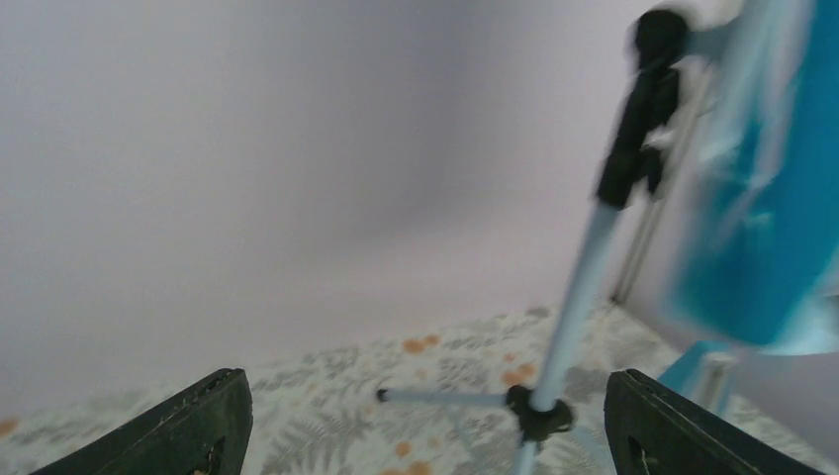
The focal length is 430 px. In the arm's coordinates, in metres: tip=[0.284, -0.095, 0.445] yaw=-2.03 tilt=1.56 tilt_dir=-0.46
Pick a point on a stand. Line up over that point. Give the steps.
Stand: at (633, 165)
Where the gripper would land: below the image
Offset right in the image: about 0.124 m
Offset up in the image: about 0.184 m
Image right, in the arm's axes = (cos(yaw), sin(yaw)) = (cos(-2.03), sin(-2.03)) = (-0.443, -0.896)
Image up, in the arm's axes = (-sin(yaw), cos(yaw)) = (0.896, -0.443)
Move = offset right * image right + offset up * image up = 0.124 * (-0.443, -0.896) + 0.184 * (0.896, -0.443) = (0.110, -0.193) m
New position = tip + move = (0.284, -0.095) + (0.110, -0.193) = (0.394, -0.288) m
Distance to move = sqrt(0.110^2 + (-0.193)^2) = 0.222 m
Already lined up (within 0.02 m)? 0.222 >= 0.02, so no
